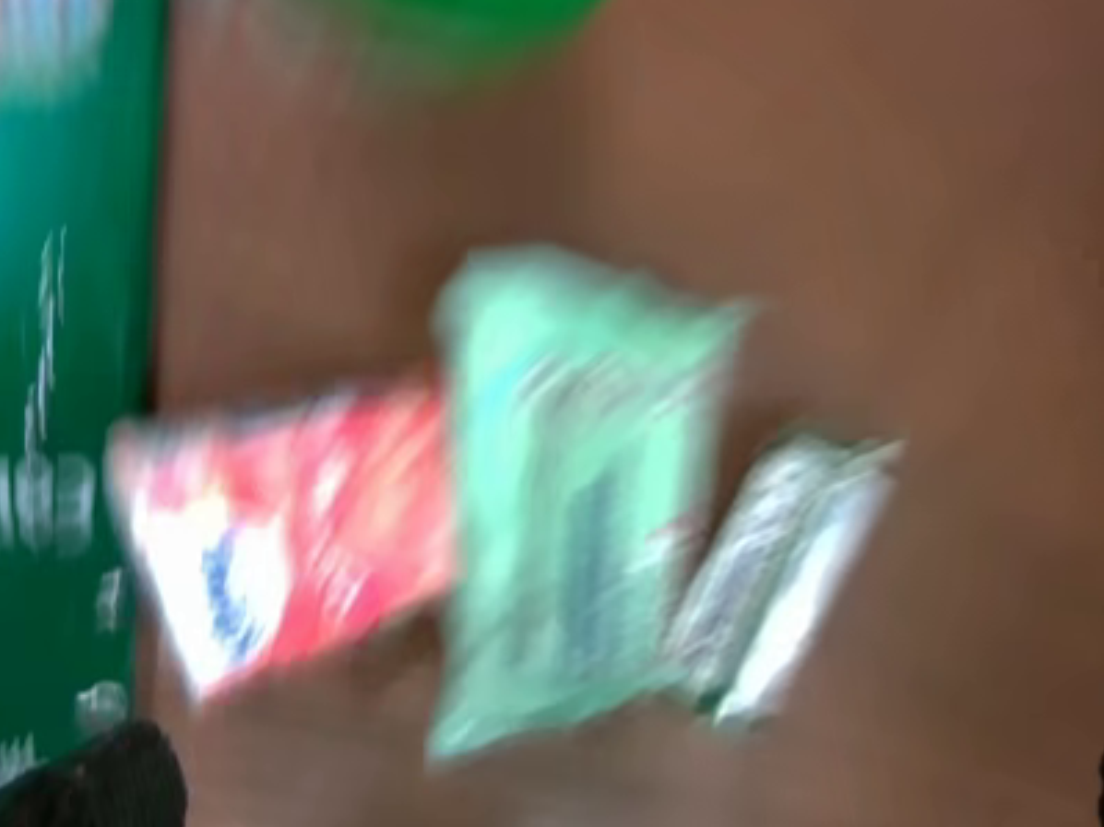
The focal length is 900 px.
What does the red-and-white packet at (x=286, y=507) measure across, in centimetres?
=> 6.8 cm
